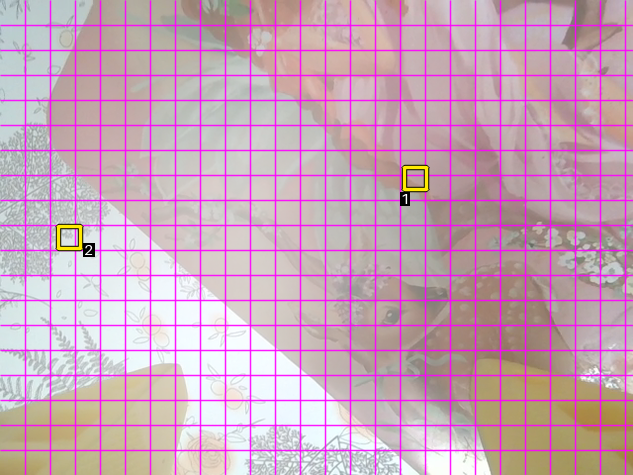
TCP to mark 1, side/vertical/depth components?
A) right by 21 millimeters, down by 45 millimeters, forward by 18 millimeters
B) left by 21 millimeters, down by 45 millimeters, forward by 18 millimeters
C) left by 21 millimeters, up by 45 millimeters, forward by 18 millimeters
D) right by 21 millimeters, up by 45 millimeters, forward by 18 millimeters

D)

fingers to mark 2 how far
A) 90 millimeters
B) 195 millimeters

B)

